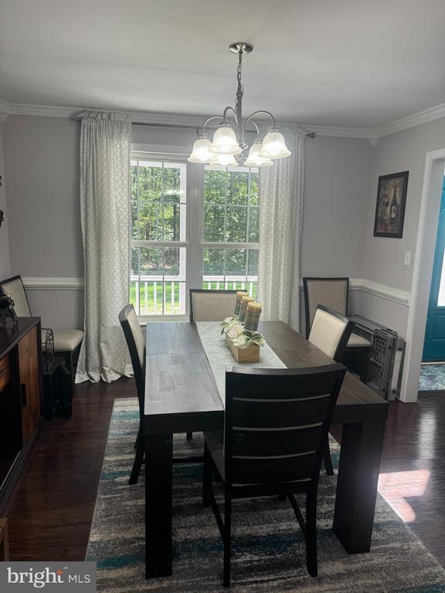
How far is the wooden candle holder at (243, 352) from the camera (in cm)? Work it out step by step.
Endpoints: (226, 345), (259, 355)
Actual span: about 19.2 cm
Apparent span = sqrt((259 - 226)^2 + (355 - 345)^2) = 34 px
Focal length: about 420 px
Depth = focal length * actual span / apparent span = 420 * 19.2 / 34 = 237.2 cm
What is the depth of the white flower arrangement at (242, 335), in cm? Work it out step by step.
Endpoints: (223, 321), (262, 346)
Actual span: about 26.0 cm
Apparent span = sqrt((262 - 223)^2 + (346 - 321)^2) = 46 px
Depth = focal length * actual span / apparent span = 420 * 26.0 / 46 = 237.4 cm
